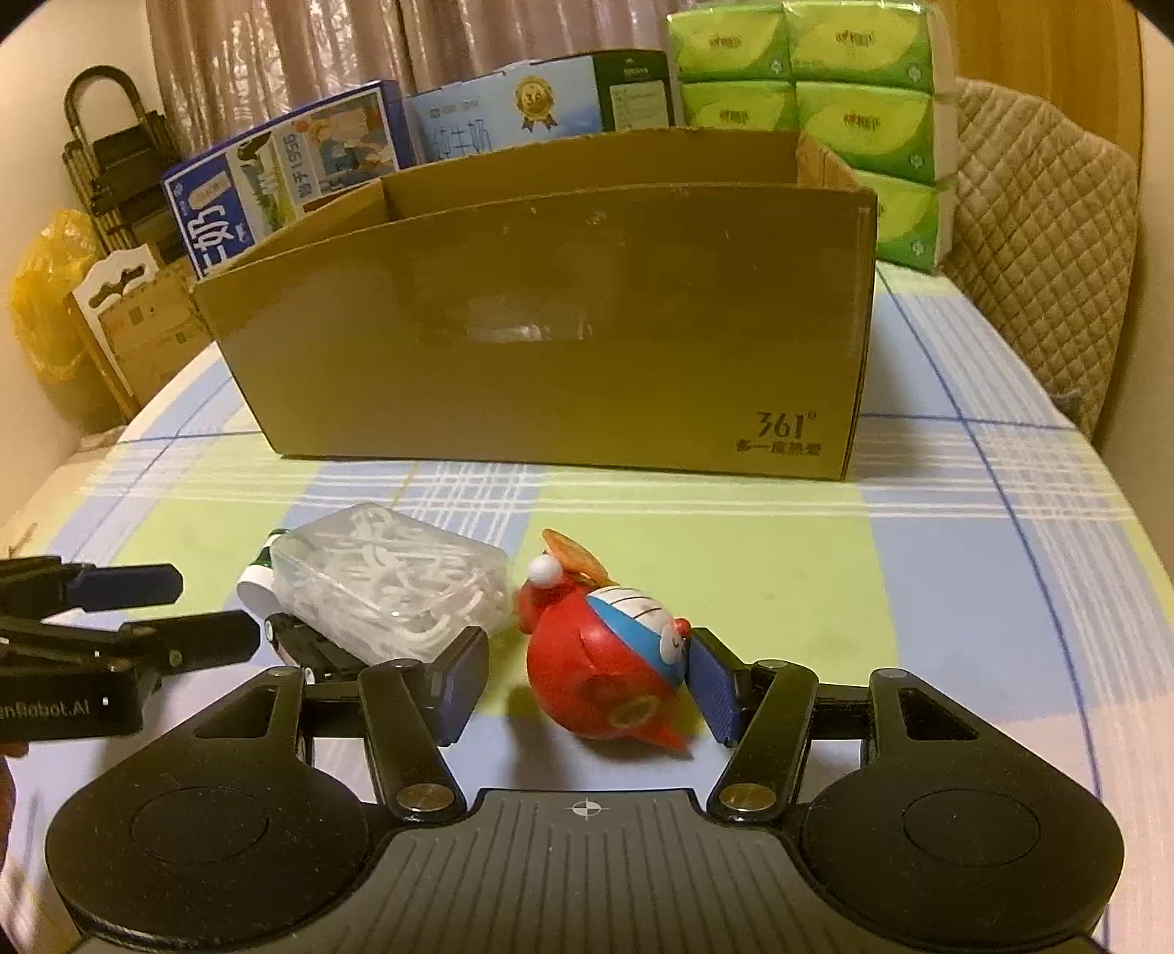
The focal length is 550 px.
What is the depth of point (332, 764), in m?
0.155
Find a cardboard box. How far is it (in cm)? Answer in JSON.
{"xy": [662, 299], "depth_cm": 18.6}
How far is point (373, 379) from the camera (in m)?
0.248
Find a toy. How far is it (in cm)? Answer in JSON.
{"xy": [605, 657], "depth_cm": 12.1}
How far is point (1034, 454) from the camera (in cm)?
21.5
